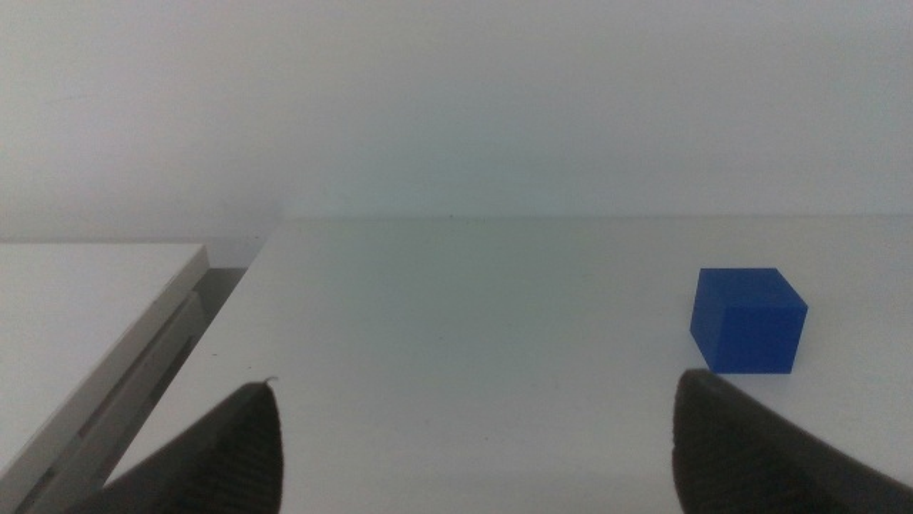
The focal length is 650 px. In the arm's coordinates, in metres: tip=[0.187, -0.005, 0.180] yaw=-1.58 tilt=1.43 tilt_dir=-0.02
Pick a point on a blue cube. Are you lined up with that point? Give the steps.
Blue cube: at (749, 306)
Where the gripper would land if it went straight down: below the image
Gap right in the image ≈ 0.177 m
Gap up in the image ≈ 0.237 m
Image right, in the arm's axes = (cos(yaw), sin(yaw)) = (cos(-1.58), sin(-1.58)) = (-0.009, -1.000)
Image up, in the arm's axes = (-sin(yaw), cos(yaw)) = (1.000, -0.009)
Move = gap right * image right + gap up * image up = 0.177 * (-0.009, -1.000) + 0.237 * (1.000, -0.009) = (0.235, -0.179) m
New position = tip + move = (0.187, -0.005) + (0.235, -0.179) = (0.422, -0.184) m
Distance to move = sqrt(0.235^2 + (-0.179)^2) = 0.295 m
Lined up (within 0.02 m)? 0.295 >= 0.02, so no
